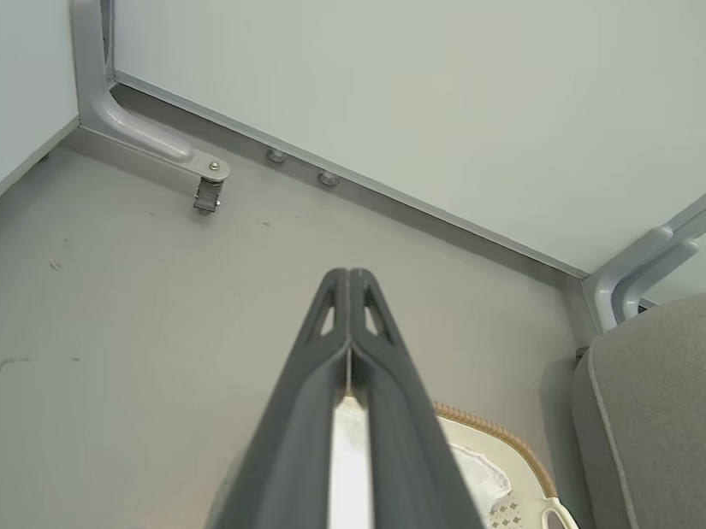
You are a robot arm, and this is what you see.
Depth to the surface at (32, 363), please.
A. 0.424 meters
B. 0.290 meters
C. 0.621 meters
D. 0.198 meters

A

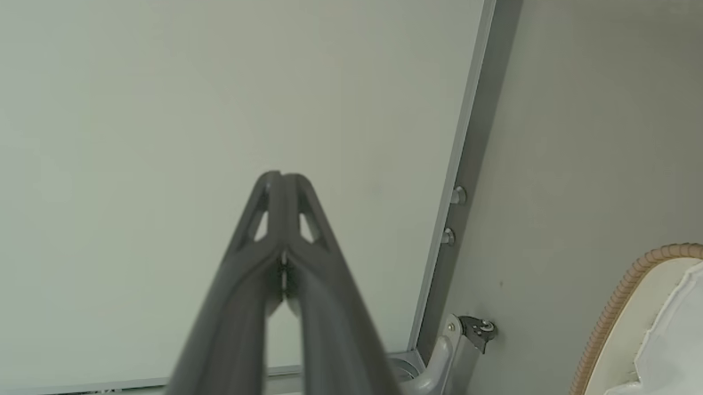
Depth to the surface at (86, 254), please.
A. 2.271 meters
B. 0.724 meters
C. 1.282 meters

B

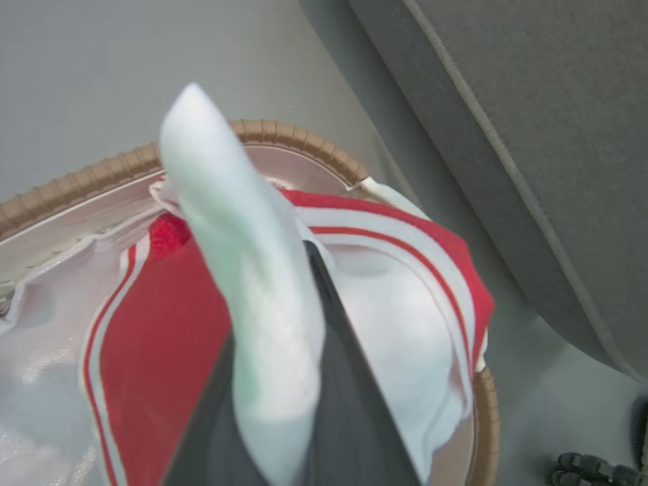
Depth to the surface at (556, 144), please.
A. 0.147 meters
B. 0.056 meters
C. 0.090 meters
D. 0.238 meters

D

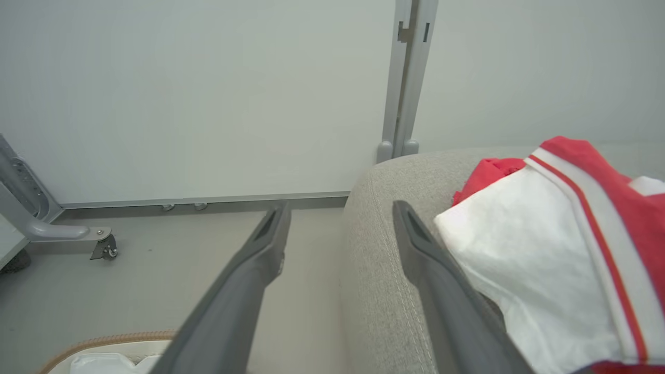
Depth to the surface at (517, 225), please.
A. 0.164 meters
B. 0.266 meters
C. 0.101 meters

A

